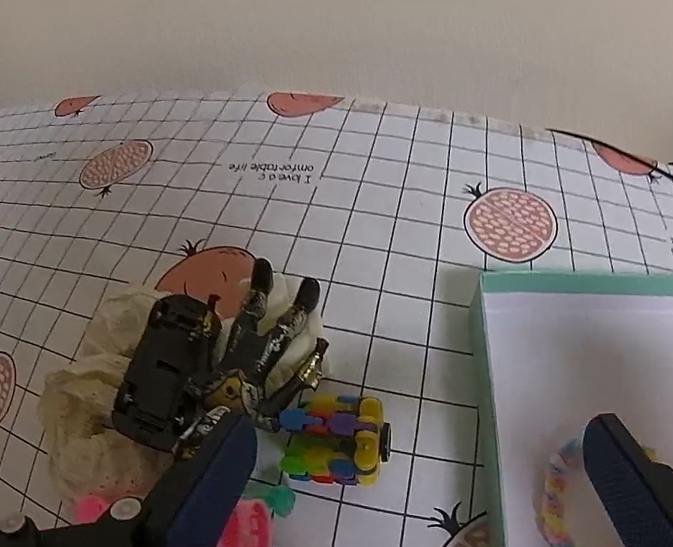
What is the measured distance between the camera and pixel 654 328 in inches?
8.32

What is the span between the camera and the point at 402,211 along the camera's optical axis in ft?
0.929

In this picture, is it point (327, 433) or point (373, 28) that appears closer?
point (327, 433)

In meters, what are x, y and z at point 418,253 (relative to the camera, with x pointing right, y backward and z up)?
(0.049, -0.261, 0.012)

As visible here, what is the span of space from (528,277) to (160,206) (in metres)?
0.250

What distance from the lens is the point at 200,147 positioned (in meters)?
0.343

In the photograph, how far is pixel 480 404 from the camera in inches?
7.67

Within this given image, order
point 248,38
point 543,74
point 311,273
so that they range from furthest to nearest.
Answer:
point 248,38, point 543,74, point 311,273

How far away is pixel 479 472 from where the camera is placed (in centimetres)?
18.0

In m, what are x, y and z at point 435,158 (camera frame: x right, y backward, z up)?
(0.072, -0.316, 0.086)

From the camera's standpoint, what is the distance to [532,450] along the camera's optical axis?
0.180 meters

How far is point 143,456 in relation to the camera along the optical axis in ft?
0.580

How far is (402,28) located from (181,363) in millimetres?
357

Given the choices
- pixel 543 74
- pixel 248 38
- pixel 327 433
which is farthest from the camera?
pixel 248 38

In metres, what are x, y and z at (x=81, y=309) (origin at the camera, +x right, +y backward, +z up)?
(-0.167, -0.253, -0.020)

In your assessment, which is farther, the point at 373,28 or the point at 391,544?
the point at 373,28

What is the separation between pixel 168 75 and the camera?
468 millimetres

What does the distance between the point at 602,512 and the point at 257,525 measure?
154mm

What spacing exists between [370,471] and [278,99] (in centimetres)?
32.5

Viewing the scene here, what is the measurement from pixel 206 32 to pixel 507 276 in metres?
0.415

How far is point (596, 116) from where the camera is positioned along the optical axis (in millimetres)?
377

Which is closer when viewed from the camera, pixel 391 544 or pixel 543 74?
pixel 391 544

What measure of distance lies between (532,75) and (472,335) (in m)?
0.298
